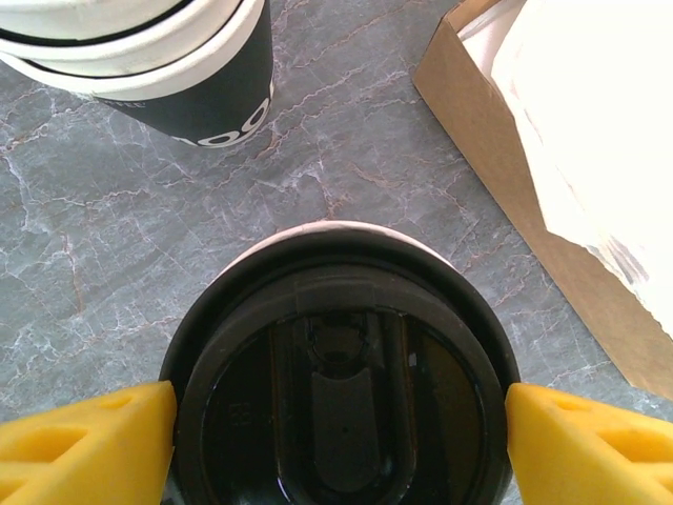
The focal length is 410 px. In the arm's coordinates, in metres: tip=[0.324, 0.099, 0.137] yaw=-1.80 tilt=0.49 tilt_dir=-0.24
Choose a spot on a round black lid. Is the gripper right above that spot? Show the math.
Round black lid: at (342, 317)
Spot straight below the gripper: (342, 403)
Gap right in the picture ~ -0.001 m
Gap up in the picture ~ 0.020 m
Picture right, in the arm's axes = (cos(yaw), sin(yaw)) = (cos(-1.80), sin(-1.80)) = (-0.227, -0.974)
Picture up, in the arm's axes = (-sin(yaw), cos(yaw)) = (0.974, -0.227)
Move = gap right * picture right + gap up * picture up = -0.001 * (-0.227, -0.974) + 0.020 * (0.974, -0.227) = (0.020, -0.004) m
Target = tip + move = (0.324, 0.099) + (0.020, -0.004) = (0.344, 0.095) m
Length of the move = sqrt(0.020**2 + (-0.004)**2) = 0.02040 m
Lined up (within 0.02 m)? 0.02040 >= 0.02, so no
